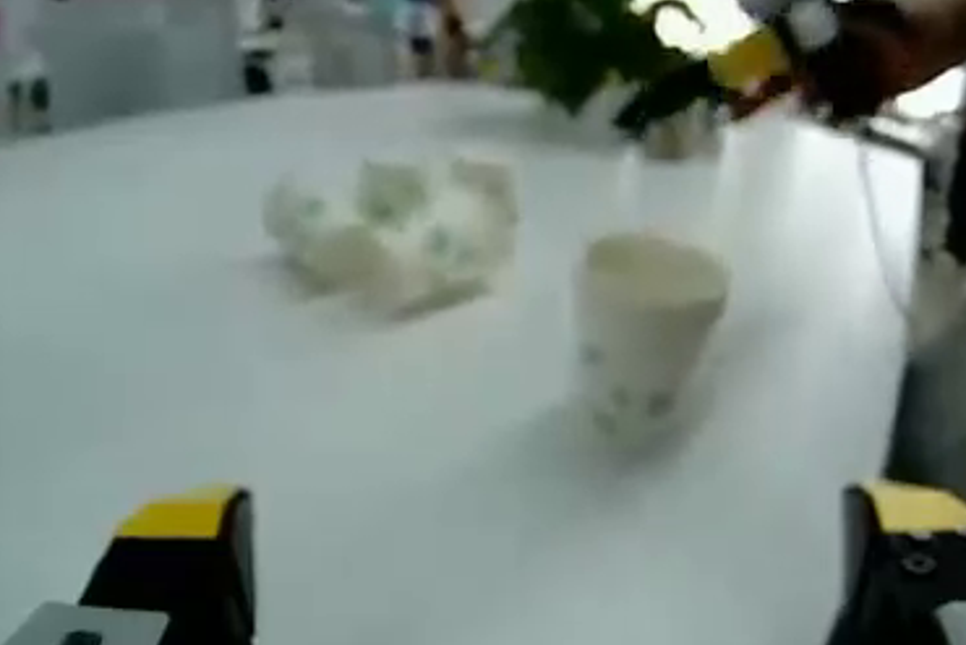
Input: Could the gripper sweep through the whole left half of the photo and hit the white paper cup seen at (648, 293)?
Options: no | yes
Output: no
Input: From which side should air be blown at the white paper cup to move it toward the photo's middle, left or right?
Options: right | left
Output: right
